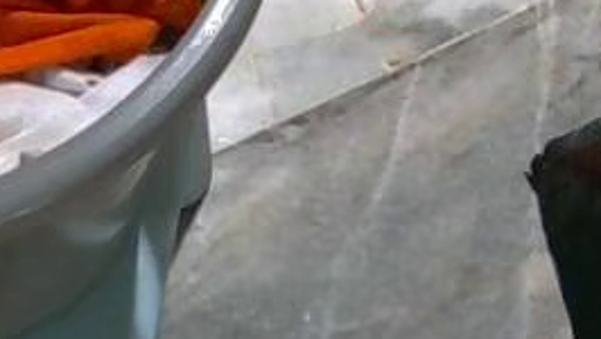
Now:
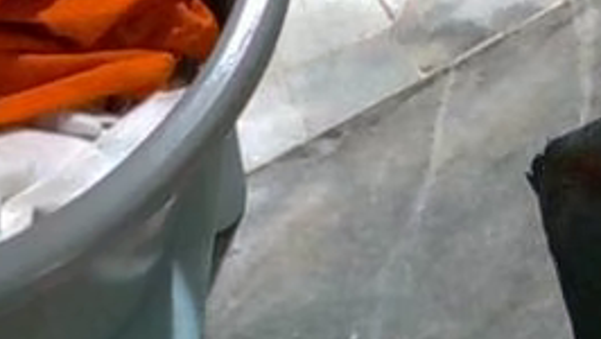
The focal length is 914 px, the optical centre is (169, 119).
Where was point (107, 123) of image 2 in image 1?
[92, 80]
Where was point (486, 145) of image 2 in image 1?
[445, 141]
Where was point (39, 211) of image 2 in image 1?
[25, 155]
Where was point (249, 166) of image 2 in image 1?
[216, 146]
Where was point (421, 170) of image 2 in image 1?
[381, 161]
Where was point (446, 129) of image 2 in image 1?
[408, 123]
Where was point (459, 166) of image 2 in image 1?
[418, 159]
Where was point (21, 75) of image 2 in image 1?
[15, 30]
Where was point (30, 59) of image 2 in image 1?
[24, 16]
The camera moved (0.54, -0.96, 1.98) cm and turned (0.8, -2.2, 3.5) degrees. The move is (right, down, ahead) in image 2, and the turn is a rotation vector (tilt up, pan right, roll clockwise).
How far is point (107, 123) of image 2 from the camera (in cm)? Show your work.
In image 1: (92, 80)
Lens distortion: small
Corrected for the turn = (92, 80) rotated by (-0.8, 2.2, -3.5) degrees = (125, 97)
Parallax in y = 97 − 123 = -26 px
Pixels from centre = 97 − 119 = -22 px
Depth = (focal length × move down − pixels from centre × move ahead) ÷ parallax = (914 × (-0.96) − (-22) × 1.98) ÷ (-26) = (-877.44 − (-43.56)) ÷ (-26) = -833.88 ÷ (-26) = 32.1 cm
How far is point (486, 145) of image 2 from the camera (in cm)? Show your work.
In image 1: (445, 141)
Lens distortion: small
Corrected for the turn = (445, 141) rotated by (-0.8, 2.2, -3.5) degrees = (485, 136)
Parallax in y = 136 − 145 = -9 px, too small to triangulate
Depth by eye ≈ 89.0 cm
